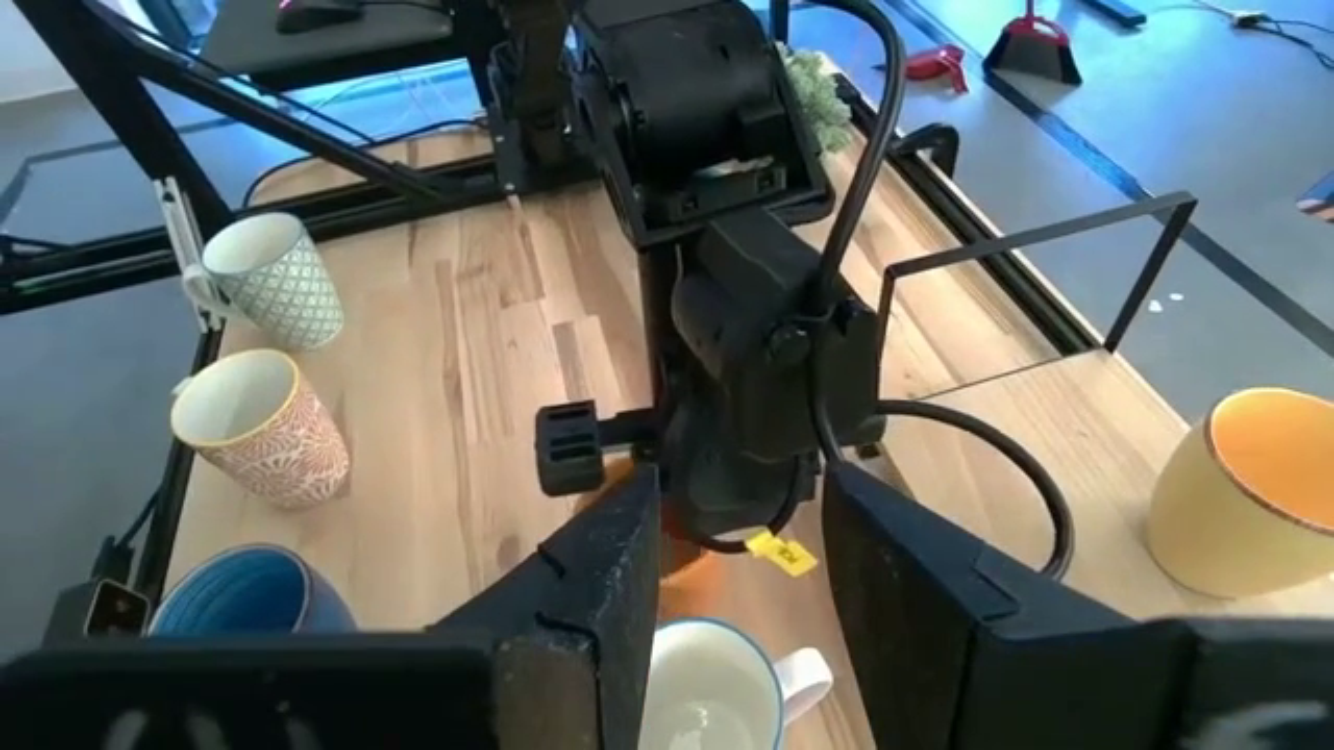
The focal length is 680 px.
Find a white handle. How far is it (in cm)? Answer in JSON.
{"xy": [803, 667], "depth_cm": 33.1}
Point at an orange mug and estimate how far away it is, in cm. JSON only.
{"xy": [1243, 492], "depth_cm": 31.6}
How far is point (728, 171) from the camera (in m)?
0.259
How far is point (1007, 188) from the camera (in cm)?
208.5
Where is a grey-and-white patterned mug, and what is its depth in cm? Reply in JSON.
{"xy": [261, 263], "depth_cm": 58.8}
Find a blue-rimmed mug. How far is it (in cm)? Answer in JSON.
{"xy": [724, 698], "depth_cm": 35.6}
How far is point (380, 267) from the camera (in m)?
0.711
